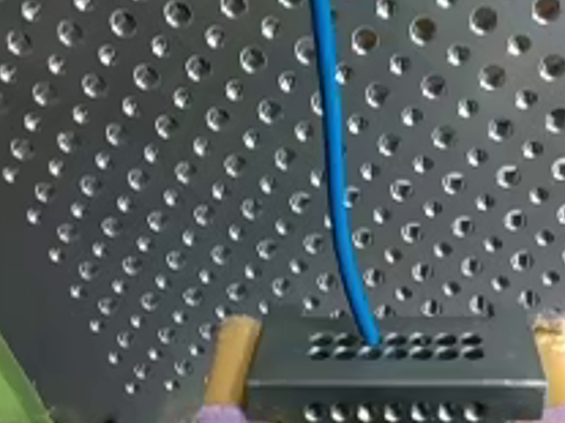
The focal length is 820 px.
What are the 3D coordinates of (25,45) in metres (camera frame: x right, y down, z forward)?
(-0.089, -0.058, 0.304)

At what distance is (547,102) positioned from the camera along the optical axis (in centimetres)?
27.4

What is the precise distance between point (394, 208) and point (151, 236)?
9.9cm

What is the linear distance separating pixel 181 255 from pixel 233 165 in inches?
2.04

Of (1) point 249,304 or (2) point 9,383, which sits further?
(2) point 9,383

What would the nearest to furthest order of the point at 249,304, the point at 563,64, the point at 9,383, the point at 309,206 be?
the point at 563,64 < the point at 309,206 < the point at 249,304 < the point at 9,383

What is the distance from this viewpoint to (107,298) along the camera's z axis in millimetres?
365

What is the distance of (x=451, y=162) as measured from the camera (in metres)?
0.29

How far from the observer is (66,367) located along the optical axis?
39.3 centimetres

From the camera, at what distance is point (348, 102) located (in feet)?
0.94

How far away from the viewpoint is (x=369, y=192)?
30.7 cm

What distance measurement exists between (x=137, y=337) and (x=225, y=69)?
0.14 metres

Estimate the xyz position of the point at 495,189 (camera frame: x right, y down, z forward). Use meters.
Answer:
(0.078, -0.008, 0.297)

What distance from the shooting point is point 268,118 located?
299mm

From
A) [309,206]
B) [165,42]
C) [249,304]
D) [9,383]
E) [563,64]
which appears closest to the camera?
[563,64]

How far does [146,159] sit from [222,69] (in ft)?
0.17

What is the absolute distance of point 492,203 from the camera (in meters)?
0.30

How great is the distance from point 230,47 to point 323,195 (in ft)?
0.21

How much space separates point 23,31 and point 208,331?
0.473 feet

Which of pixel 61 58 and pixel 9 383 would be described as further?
pixel 9 383

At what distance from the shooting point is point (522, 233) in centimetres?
30.4

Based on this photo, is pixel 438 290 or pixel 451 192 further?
pixel 438 290

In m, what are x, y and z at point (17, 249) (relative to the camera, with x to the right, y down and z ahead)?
(-0.108, 0.016, 0.358)
